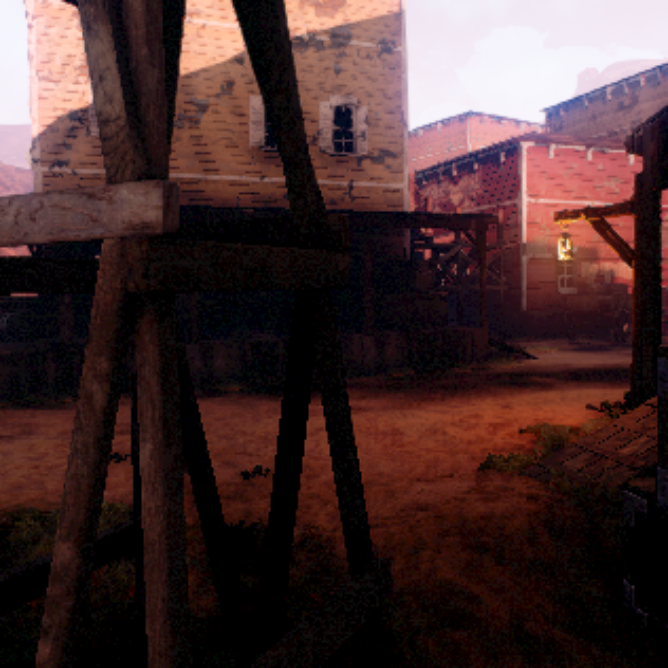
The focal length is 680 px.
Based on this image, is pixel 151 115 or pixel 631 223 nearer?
pixel 151 115

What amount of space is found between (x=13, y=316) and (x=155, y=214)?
15039 mm

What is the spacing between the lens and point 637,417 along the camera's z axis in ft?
21.6

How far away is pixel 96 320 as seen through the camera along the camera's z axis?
238 centimetres

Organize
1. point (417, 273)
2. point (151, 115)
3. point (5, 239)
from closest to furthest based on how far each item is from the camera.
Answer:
point (151, 115) → point (5, 239) → point (417, 273)

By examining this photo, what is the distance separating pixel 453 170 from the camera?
27.9 m

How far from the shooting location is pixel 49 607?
250cm

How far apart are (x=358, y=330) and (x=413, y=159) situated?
36.7 m

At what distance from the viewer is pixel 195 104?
1766 centimetres

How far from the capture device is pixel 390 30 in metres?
19.5

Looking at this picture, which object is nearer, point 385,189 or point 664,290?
point 385,189

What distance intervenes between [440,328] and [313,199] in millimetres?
13443

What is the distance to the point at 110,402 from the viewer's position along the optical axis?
7.85ft

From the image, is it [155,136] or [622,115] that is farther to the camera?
[622,115]

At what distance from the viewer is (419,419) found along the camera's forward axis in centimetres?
1046

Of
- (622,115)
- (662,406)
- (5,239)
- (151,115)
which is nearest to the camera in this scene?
(151,115)

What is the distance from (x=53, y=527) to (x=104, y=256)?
4271 millimetres

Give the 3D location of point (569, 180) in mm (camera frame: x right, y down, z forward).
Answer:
(8809, -5699, 24649)

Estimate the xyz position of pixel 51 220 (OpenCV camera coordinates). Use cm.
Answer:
(-101, -41, 248)

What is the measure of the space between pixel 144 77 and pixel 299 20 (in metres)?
17.9

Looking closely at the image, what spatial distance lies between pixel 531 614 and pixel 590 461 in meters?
2.46

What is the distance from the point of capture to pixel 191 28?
57.4ft

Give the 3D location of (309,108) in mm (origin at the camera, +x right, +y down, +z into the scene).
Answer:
(-637, -6292, 18782)
